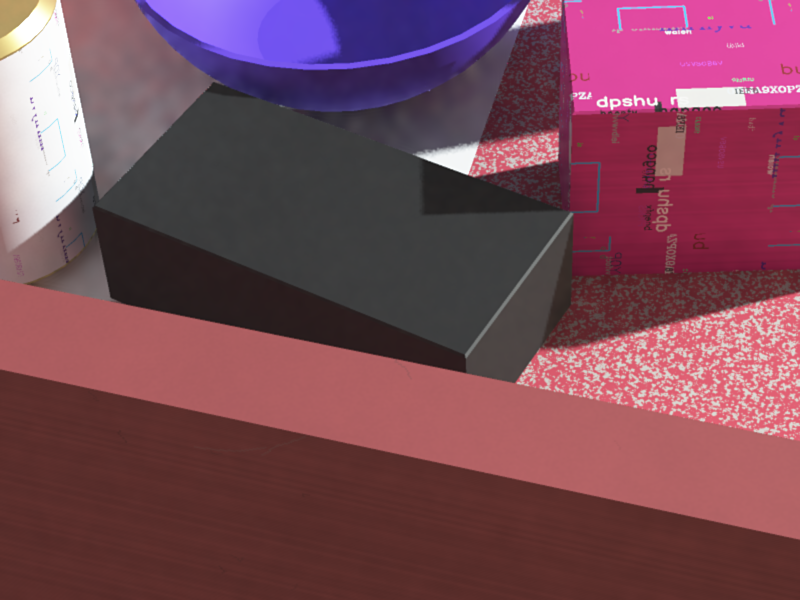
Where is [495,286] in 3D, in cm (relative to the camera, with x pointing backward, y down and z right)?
(-68.2, -0.4, 3.1)

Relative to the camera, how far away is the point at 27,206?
72.7 centimetres

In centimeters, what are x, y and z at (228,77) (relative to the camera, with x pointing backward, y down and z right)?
(-77.1, -8.3, -6.4)

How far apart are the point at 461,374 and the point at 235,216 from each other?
14.36 inches

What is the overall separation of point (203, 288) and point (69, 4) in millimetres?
209

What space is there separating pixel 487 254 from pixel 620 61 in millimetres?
83

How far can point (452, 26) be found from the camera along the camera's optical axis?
841 millimetres

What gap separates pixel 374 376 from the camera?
35.4cm

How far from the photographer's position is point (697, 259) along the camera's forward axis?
74.3 centimetres

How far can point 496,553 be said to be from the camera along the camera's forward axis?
354 millimetres

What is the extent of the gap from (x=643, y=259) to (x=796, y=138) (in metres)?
0.074

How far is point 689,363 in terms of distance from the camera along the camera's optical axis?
0.719 meters

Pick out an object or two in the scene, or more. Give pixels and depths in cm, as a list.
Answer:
- box [334,241]: 70.0 cm

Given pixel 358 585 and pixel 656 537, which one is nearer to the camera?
pixel 656 537

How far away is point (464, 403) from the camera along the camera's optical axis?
0.349 metres

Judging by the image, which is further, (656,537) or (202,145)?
(202,145)

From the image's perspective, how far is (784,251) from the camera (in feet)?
2.427

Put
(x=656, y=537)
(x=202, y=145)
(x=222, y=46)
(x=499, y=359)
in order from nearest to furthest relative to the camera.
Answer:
(x=656, y=537) < (x=499, y=359) < (x=202, y=145) < (x=222, y=46)
